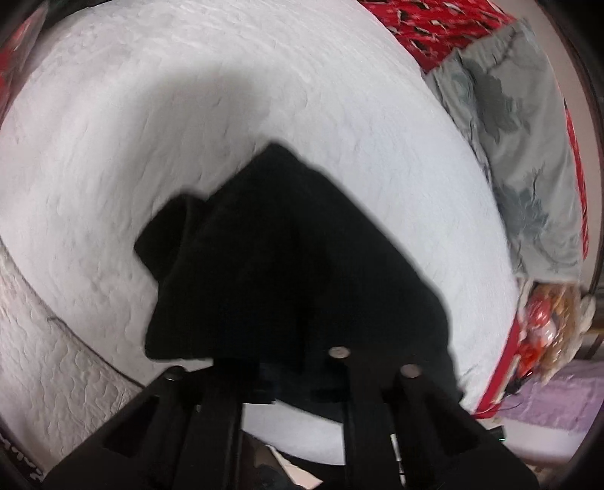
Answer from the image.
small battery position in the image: Not visible
